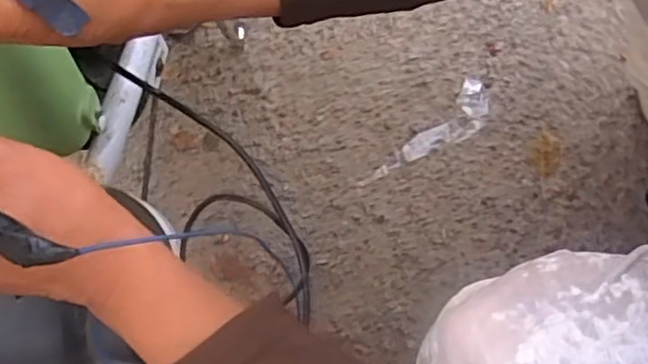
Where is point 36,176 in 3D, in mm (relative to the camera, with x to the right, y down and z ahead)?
(-120, -2, 279)

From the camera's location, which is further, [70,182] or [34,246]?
[70,182]

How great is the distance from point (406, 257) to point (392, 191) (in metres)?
0.078

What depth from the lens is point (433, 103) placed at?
78.2 centimetres

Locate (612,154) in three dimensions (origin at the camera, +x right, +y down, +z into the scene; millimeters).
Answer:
(340, -32, 755)

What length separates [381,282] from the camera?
2.395ft

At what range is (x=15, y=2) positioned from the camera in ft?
0.899

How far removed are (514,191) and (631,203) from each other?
0.134m

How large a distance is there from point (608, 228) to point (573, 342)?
435 mm

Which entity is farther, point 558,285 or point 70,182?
point 558,285

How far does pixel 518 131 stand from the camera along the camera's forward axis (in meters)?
0.767

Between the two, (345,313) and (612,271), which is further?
(345,313)

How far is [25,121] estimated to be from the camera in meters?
0.468

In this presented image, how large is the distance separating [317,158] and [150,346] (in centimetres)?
49.0

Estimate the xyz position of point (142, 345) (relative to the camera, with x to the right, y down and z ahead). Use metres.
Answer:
(-0.083, 0.075, 0.303)

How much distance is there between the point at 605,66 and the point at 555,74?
6.3 centimetres

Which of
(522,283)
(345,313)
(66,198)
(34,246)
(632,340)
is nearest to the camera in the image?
(34,246)

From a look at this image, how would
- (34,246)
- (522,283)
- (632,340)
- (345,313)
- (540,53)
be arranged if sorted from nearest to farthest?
1. (34,246)
2. (632,340)
3. (522,283)
4. (345,313)
5. (540,53)

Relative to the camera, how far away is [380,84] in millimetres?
793

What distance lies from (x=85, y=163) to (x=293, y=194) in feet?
0.972

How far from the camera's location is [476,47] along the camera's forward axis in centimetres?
79.8

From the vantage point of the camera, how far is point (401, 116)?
781mm

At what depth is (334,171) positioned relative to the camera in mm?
768
